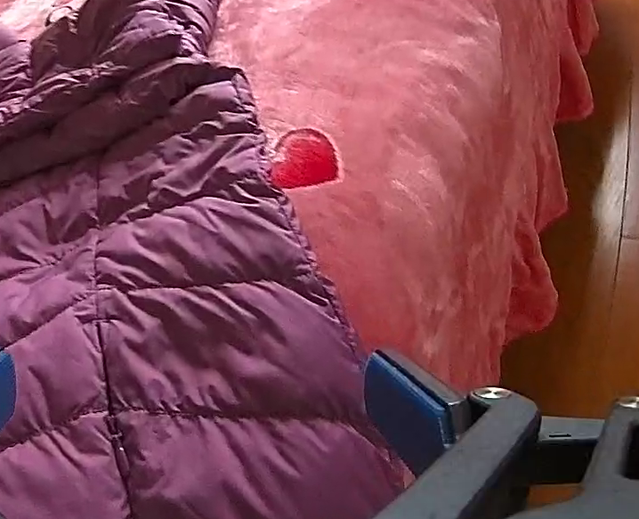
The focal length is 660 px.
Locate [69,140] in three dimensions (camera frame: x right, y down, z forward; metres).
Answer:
(-0.128, -0.062, 0.320)

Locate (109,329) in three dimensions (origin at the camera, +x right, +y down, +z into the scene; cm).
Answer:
(-7.1, 2.4, 21.5)

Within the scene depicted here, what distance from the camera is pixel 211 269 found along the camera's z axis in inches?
8.80

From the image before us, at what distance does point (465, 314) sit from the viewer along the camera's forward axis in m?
0.324

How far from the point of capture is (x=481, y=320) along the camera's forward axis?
0.350m

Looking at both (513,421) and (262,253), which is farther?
(262,253)

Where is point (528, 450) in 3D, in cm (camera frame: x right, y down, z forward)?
(3.1, 2.8, 9.2)

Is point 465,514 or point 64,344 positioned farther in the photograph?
point 64,344

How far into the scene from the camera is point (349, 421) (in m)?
0.193

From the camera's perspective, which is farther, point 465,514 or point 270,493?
point 270,493

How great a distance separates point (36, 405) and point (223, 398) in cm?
6.2

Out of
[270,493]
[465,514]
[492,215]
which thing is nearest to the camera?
[465,514]

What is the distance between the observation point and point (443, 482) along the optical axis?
78 mm

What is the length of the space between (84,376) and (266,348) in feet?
0.199

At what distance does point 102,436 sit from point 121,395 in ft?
0.050

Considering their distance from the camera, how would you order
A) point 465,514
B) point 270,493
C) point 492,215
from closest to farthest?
point 465,514 < point 270,493 < point 492,215

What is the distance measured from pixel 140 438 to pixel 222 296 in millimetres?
54

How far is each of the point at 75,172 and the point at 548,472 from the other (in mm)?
283

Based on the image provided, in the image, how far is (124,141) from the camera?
320mm

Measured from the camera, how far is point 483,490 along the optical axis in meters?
0.077

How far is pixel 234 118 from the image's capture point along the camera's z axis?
29.2cm

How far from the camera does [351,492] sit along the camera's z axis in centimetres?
18.0

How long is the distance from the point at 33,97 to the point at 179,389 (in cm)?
21.9
